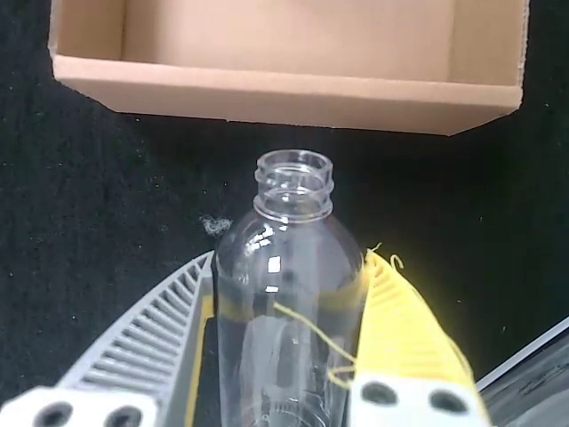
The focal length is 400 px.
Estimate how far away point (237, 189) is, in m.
0.20
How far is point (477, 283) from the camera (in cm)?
18.9
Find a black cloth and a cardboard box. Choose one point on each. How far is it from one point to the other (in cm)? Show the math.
Black cloth: pixel (108, 191), depth ≈ 19.3 cm
Cardboard box: pixel (407, 66), depth ≈ 18.8 cm
Offset across the image ≈ 15.2 cm
Depth offset = 19.3 - 18.8 = 0.5 cm
Total distance = sqrt(offset across the image^2 + depth offset^2) = sqrt(15.2^2 + 0.5^2) = 15.2 cm
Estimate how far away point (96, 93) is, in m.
0.16
